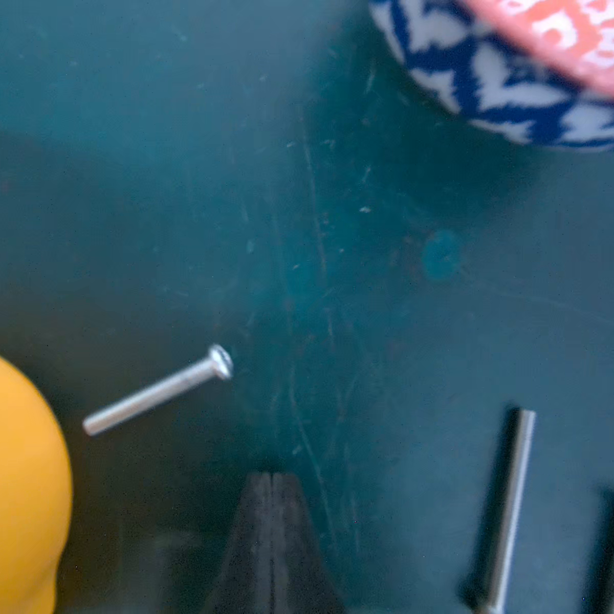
Ignoring sideways offset, the thin screw seen at (214, 365) is ahead of the fingertips along the gripper's axis by 20 millimeters.
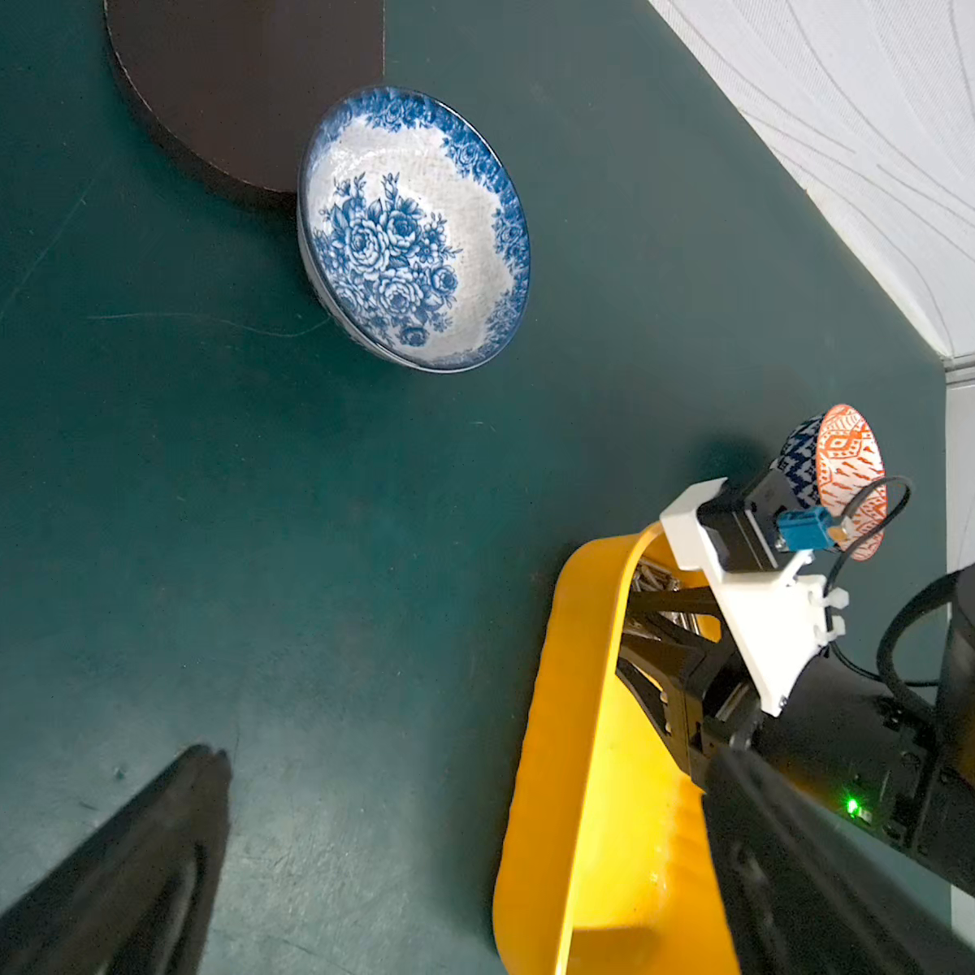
Ignoring sideways offset, the shallow yellow plastic storage box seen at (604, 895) is ahead of the fingertips along the gripper's axis by 115 millimeters.
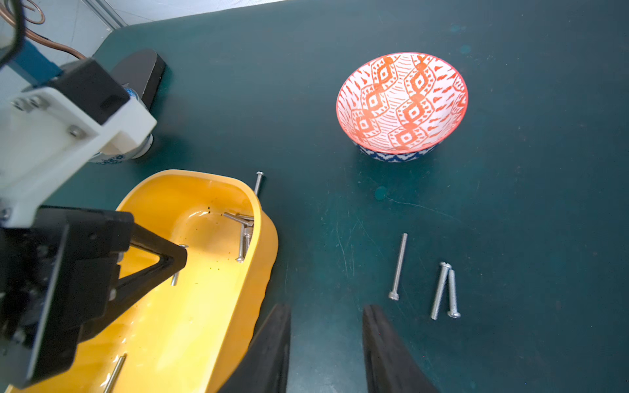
Ignoring sideways offset, the orange-patterned bowl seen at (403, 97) is ahead of the fingertips along the gripper's axis by 216 millimeters.
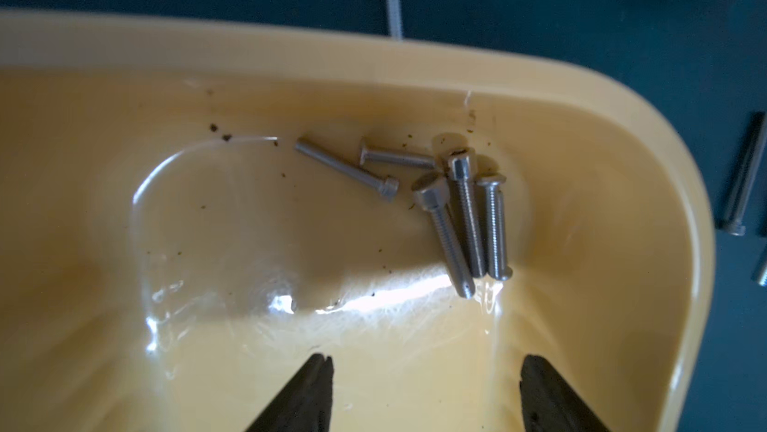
Ignoring sideways offset, the thin screw seen at (495, 223) is ahead of the fingertips along the gripper's axis by 39 millimeters.
